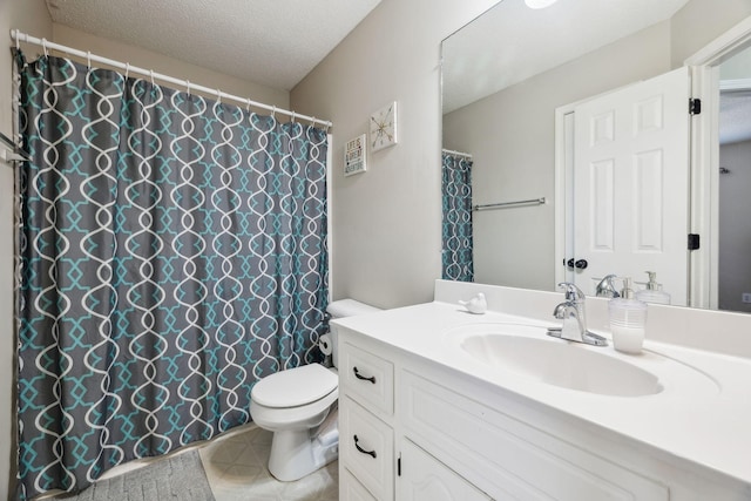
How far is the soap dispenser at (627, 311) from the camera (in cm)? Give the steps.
Endpoints: (627, 277), (627, 353)
Real size ~ 18.3 cm
Apparent size = 353 - 277 = 76 px
Focal length ~ 310 px
Distance = focal length * real size / apparent size = 310 * 18.3 / 76 = 74.6 cm
